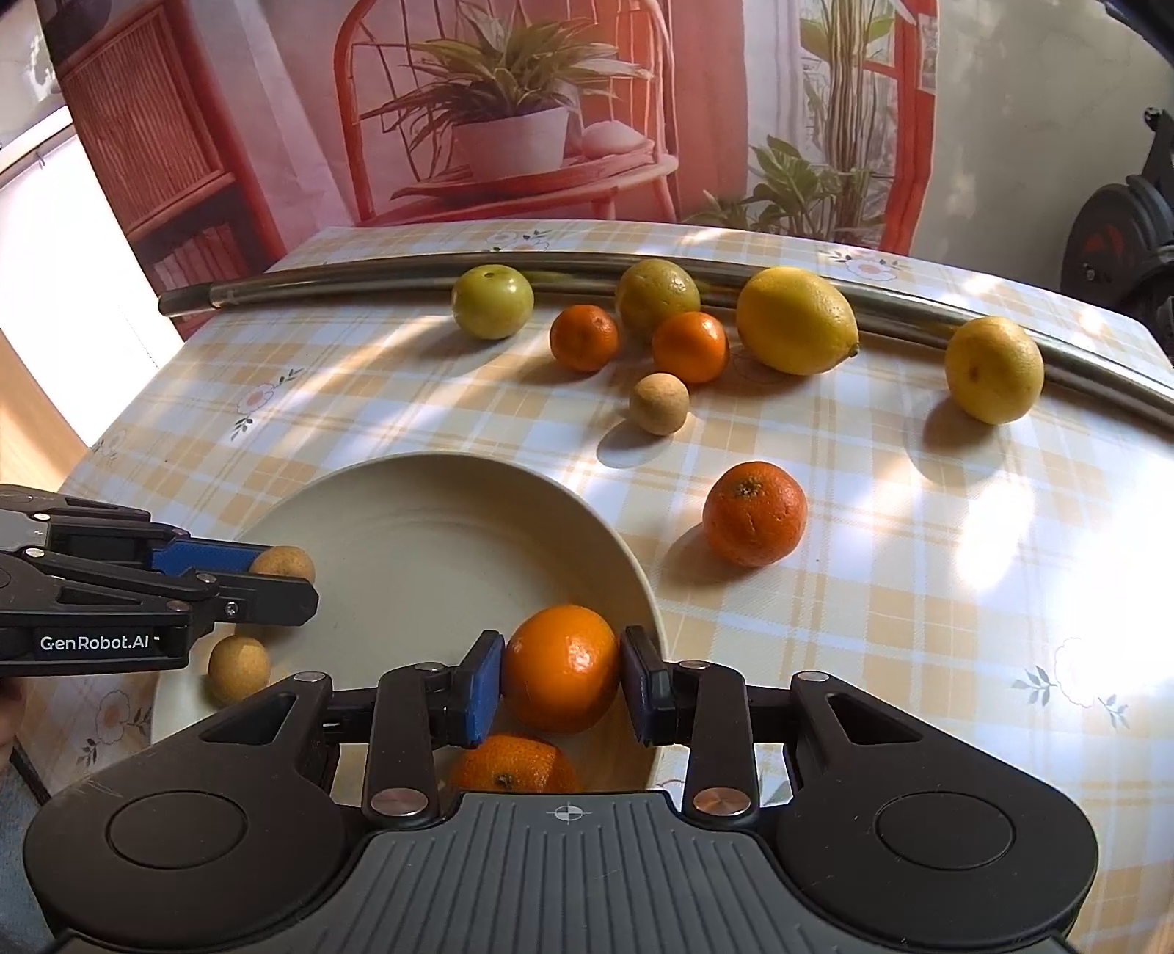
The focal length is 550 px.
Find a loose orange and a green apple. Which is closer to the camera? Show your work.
Loose orange: pixel (755, 514), depth ≈ 17.9 cm
Green apple: pixel (491, 302), depth ≈ 28.7 cm
Comparison: 17.9 < 28.7
Closer to the camera: loose orange
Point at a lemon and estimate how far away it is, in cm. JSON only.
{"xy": [795, 318], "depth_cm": 22.7}
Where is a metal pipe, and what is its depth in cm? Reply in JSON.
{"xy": [367, 283], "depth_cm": 37.4}
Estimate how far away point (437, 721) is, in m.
0.091
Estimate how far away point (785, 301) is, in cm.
22.7
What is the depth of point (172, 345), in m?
1.014
